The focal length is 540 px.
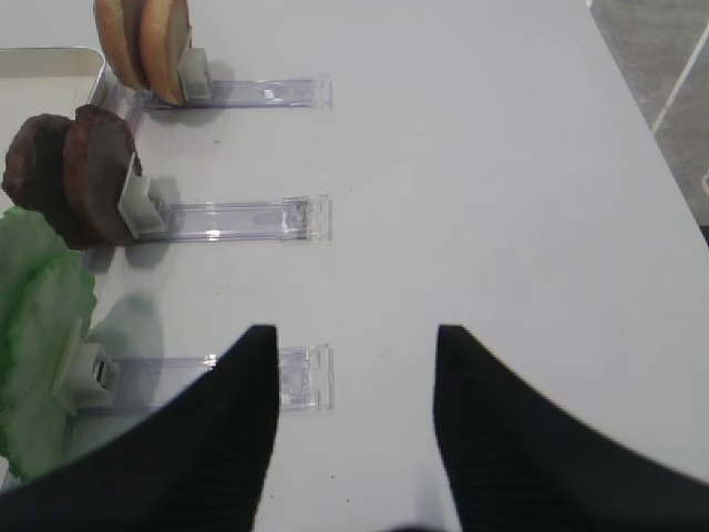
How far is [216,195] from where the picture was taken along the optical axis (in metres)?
0.394

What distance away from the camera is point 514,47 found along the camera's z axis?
1.694 feet

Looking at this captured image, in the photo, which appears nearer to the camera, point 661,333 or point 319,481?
point 319,481

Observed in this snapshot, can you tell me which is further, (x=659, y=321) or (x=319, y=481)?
(x=659, y=321)

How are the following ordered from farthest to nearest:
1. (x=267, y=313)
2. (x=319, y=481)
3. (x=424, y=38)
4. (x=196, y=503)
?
(x=424, y=38)
(x=267, y=313)
(x=319, y=481)
(x=196, y=503)

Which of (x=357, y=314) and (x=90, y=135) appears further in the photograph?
(x=357, y=314)

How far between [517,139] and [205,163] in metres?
0.250

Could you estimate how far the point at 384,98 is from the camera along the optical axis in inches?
18.43

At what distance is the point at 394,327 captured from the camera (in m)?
0.334

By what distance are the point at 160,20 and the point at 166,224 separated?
134 mm

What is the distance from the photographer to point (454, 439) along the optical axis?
0.342 ft

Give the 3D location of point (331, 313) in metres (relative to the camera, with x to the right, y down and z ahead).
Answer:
(-0.016, 0.040, 0.339)

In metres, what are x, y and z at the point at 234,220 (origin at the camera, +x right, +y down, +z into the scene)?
(-0.087, -0.021, 0.380)

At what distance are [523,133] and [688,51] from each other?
5.824 ft

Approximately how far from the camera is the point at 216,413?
8.0cm

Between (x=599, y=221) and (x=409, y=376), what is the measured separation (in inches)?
7.53

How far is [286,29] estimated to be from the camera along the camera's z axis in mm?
520

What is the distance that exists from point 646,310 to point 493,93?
226 mm

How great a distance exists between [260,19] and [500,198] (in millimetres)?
299

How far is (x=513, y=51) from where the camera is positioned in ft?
1.683

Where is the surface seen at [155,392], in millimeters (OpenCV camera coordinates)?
(-113, 80, 305)

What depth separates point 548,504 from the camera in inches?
2.39

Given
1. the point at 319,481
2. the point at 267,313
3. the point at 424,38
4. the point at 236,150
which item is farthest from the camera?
the point at 424,38
